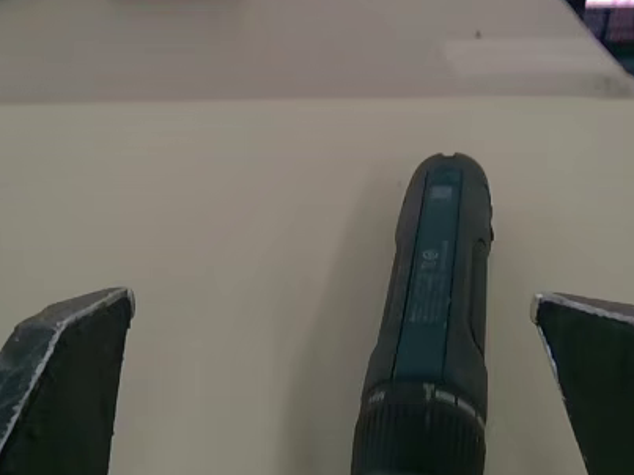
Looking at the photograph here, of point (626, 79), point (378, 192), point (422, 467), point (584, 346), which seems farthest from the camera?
point (626, 79)

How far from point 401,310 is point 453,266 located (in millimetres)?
26

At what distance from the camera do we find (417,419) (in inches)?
6.41

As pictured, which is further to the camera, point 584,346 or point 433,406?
point 433,406

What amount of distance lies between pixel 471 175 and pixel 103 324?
0.20m

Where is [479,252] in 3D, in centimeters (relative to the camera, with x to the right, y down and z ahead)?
(5.7, 0.5, 22.0)

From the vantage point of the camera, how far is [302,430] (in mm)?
203

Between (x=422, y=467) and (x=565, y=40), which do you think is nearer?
(x=422, y=467)

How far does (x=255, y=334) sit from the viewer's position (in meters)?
0.23

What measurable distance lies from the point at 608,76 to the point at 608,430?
0.37 metres

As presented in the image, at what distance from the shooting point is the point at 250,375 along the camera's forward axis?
220 millimetres

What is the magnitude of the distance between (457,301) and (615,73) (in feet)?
0.93

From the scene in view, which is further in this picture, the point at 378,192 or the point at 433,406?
the point at 378,192

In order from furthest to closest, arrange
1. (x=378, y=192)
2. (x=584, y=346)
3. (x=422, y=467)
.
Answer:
(x=378, y=192), (x=422, y=467), (x=584, y=346)

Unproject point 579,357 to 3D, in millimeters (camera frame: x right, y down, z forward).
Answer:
(38, 18, 91)

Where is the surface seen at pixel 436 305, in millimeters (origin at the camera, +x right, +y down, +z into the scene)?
(38, 22, 197)

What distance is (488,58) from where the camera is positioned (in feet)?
1.35

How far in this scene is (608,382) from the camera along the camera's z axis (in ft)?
0.27

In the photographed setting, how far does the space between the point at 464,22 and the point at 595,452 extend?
0.42 metres

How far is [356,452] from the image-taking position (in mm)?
170

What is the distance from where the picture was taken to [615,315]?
3.23 inches

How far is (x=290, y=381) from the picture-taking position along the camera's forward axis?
0.22 meters

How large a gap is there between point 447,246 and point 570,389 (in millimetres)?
129
